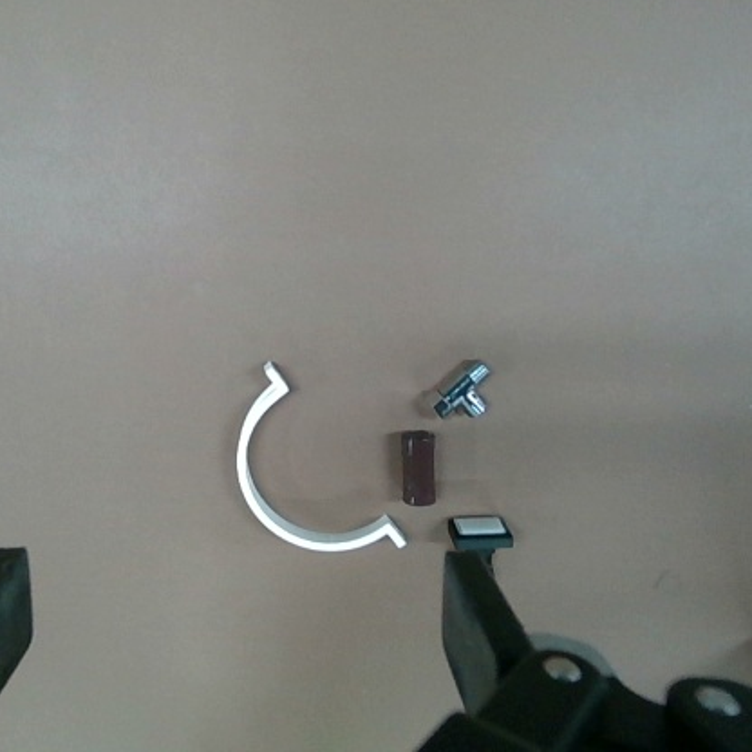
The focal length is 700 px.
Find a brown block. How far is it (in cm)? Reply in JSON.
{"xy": [418, 467], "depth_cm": 60.9}
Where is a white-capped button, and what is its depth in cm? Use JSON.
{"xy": [478, 528], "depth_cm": 61.3}
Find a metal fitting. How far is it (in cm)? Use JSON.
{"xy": [465, 393], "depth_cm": 60.6}
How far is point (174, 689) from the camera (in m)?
0.655
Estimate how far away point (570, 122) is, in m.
0.597
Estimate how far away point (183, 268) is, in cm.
61.4
